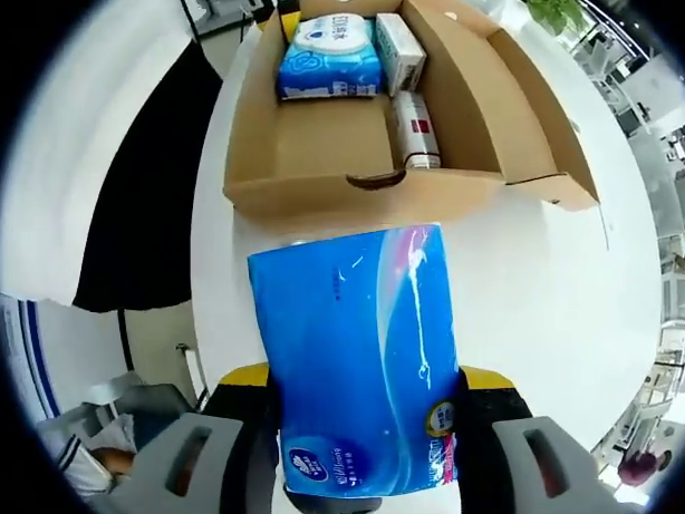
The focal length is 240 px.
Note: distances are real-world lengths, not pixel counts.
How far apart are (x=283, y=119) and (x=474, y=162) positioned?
0.18 meters

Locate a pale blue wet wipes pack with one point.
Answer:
[329, 58]

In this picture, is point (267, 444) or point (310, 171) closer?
point (267, 444)

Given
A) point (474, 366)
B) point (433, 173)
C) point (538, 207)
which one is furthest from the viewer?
point (538, 207)

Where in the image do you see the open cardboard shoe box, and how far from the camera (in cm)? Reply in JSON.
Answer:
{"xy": [318, 197], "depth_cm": 12.6}

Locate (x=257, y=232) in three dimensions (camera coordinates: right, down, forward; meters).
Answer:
(-0.075, -0.022, 0.196)

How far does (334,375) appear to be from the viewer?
0.264 ft

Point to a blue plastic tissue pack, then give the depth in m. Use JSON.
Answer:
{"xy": [357, 365], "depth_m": 0.080}

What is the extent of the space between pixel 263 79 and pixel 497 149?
7.53 inches

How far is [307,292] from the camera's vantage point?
0.283 ft

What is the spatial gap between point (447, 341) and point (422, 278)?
28 millimetres

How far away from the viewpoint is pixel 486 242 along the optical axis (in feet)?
0.64

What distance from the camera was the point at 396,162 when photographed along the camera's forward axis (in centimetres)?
20.1

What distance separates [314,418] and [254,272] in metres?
0.06

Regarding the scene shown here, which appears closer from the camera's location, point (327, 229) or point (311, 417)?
point (311, 417)

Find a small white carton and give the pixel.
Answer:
(402, 52)

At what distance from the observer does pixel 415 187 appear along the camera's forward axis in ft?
0.39

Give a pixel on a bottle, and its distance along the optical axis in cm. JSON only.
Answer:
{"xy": [413, 131], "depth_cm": 17.6}

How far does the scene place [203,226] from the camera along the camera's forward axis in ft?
0.65

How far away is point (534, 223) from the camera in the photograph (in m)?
0.20

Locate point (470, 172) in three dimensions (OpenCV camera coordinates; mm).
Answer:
(66, -45, 105)

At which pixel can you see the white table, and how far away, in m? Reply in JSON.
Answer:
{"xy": [519, 281], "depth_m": 0.189}

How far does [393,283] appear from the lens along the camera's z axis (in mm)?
84
